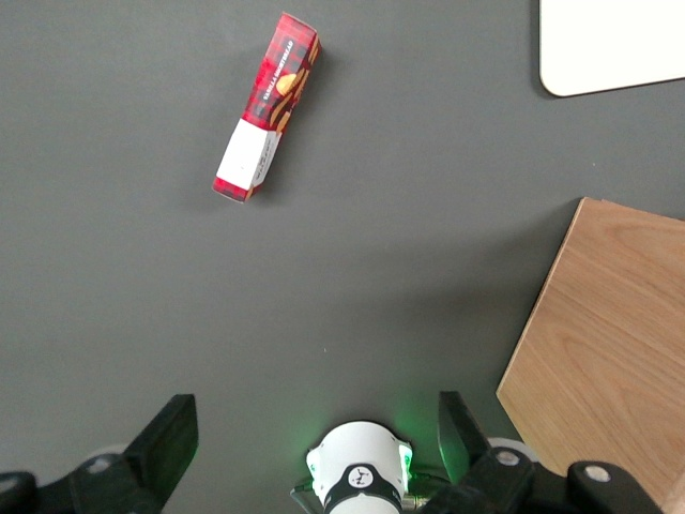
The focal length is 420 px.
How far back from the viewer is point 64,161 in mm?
574

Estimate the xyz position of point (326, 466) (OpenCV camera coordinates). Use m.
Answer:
(-0.030, 0.333, 0.677)

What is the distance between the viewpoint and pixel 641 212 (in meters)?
0.492

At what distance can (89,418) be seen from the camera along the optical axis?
712 mm

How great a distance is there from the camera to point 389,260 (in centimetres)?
63.3

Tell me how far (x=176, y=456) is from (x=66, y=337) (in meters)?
0.663

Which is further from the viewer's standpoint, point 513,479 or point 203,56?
point 203,56

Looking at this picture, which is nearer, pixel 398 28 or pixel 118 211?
pixel 398 28

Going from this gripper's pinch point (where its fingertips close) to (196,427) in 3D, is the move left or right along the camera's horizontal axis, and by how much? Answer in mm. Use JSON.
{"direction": "left", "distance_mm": 42}

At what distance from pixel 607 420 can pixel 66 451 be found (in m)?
0.849

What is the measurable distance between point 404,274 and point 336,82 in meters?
0.291

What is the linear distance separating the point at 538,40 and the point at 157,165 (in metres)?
0.541

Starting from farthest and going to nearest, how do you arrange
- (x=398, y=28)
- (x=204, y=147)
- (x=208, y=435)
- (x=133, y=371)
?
1. (x=208, y=435)
2. (x=133, y=371)
3. (x=204, y=147)
4. (x=398, y=28)

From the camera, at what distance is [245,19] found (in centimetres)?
52.5

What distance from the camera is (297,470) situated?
759 mm

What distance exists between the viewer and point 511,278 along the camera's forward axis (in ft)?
2.124

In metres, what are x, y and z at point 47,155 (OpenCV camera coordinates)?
(-0.413, -0.148, 0.572)

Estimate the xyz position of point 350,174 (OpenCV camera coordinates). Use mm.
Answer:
(7, -126, 590)

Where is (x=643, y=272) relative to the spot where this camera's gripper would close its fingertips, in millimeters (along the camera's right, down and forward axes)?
(348, -41, 301)

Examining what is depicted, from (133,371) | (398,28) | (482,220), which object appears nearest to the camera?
(398,28)

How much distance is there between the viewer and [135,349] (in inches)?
26.41

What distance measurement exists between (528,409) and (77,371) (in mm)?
715

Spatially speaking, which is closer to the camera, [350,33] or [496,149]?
[350,33]

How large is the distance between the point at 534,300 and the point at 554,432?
20.4cm

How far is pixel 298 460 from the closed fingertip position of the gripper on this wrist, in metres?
0.668

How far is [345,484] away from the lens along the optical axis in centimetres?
61.7

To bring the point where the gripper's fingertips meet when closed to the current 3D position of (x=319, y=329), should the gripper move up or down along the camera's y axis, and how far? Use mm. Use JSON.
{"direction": "down", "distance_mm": 54}
